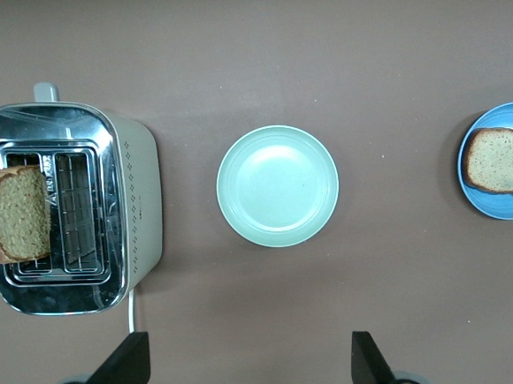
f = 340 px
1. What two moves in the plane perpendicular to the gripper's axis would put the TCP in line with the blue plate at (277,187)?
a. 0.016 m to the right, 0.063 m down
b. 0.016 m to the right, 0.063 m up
b
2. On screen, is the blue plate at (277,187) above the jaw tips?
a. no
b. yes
b
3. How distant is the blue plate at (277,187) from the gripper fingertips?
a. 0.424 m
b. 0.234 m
a
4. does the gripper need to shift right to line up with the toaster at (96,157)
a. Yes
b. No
b
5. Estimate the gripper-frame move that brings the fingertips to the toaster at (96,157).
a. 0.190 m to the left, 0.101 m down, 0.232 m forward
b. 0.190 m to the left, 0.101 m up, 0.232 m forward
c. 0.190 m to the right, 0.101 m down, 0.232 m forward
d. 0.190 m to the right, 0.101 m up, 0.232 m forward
b
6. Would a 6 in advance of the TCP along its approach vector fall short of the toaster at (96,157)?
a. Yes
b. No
a
